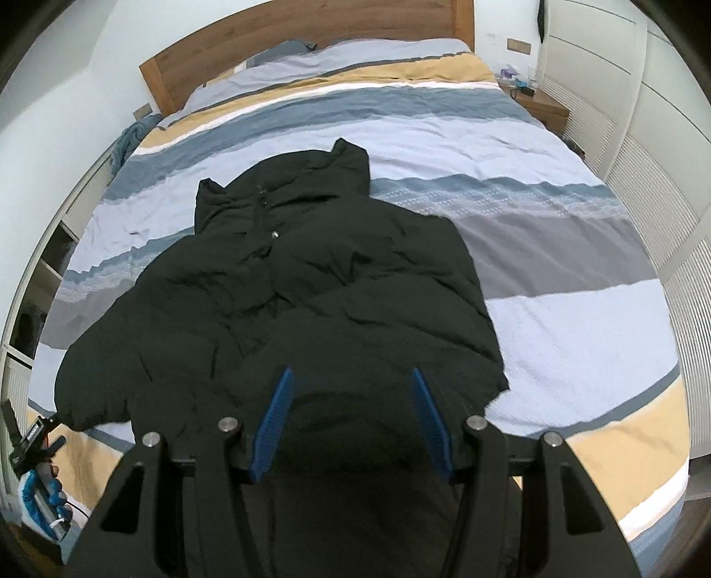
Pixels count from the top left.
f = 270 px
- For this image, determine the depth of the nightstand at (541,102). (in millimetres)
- around 895mm
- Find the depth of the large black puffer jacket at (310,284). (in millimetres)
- around 341mm
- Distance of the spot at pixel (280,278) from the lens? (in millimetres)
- around 354mm
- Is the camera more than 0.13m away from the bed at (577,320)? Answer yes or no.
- yes
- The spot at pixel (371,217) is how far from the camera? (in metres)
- around 0.349m
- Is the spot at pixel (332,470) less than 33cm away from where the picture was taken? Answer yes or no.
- yes
